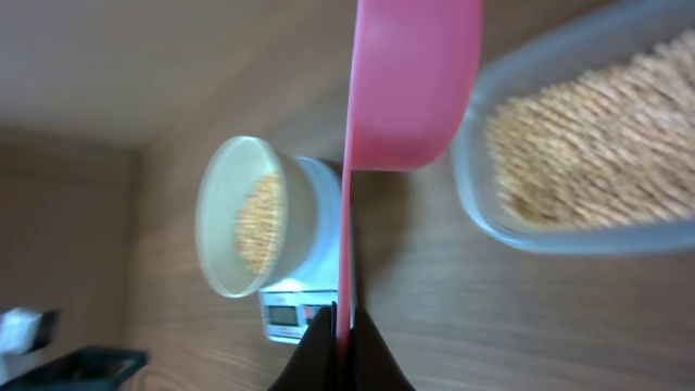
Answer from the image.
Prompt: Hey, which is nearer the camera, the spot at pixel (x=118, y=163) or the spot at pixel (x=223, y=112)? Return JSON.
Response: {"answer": "spot at pixel (x=223, y=112)"}

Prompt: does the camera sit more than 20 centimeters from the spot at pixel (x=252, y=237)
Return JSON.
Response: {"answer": true}

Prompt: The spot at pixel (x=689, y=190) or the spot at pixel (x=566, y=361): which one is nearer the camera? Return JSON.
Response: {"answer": "spot at pixel (x=689, y=190)"}

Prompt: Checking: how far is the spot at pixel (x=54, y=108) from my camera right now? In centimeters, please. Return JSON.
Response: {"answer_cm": 77.9}

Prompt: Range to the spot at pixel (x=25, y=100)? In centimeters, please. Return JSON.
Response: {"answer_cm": 74.1}

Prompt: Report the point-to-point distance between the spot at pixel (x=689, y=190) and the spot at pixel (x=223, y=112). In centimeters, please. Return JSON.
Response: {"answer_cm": 64.0}

